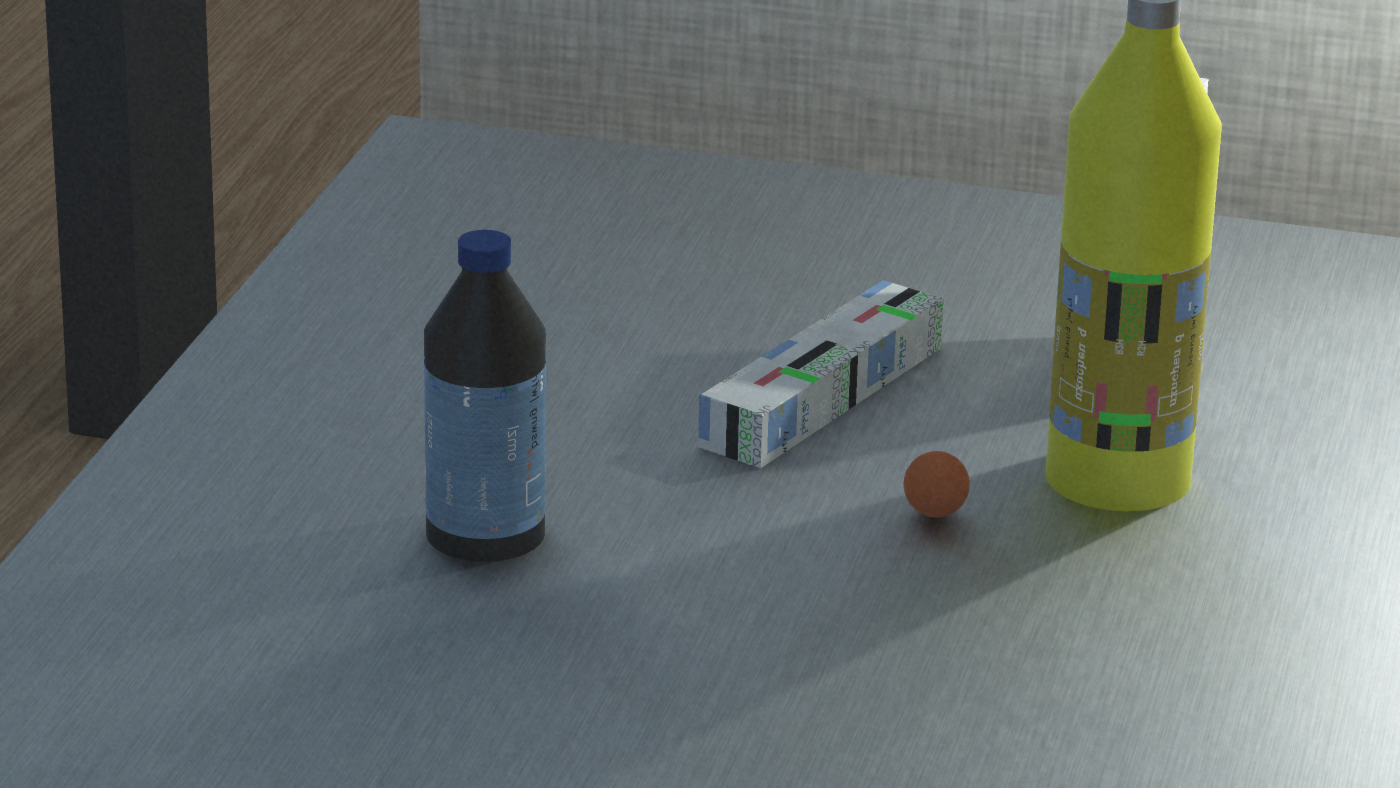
**Question:** Would you say the bottle at (1133, 272) sits under 3 m away from the camera?
**Answer:** Yes.

**Question:** What depth does the camera see the ball at (936, 484) at? Tell me briefly.
**Answer:** 2.34 m, roughly.

**Question:** How far off is the point at (316, 337) from whoever took this picture? Tell me briefly.
**Answer:** Close to 2.57 m.

**Question:** Could you tell me how far apart the point at (481, 456) and the bottle at (1133, 272) really are? Tell me briefly.
**Answer:** Close to 0.39 m.

**Question:** How far is the ball at (936, 484) from the box at (819, 373)? Tell me briefly.
**Answer:** I get 0.14 m.

